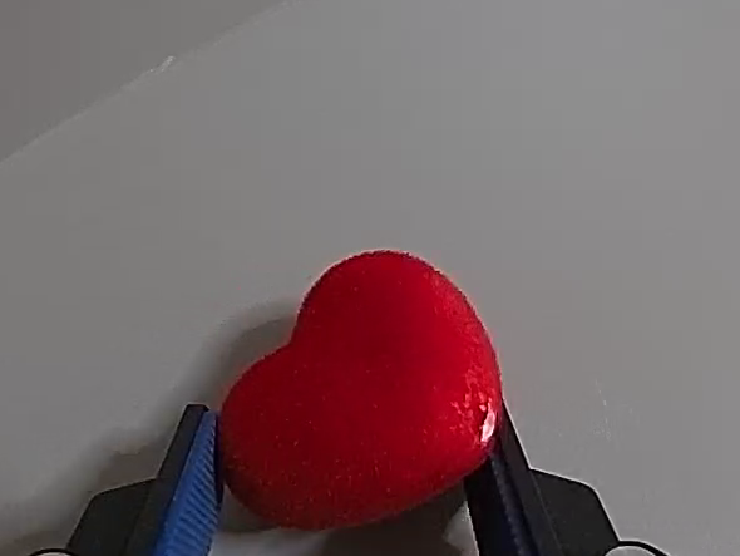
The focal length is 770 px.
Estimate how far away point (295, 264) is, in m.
0.16
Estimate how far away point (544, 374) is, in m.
0.14
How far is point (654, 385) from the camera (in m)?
0.13
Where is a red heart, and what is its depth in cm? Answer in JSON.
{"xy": [373, 408], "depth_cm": 10.7}
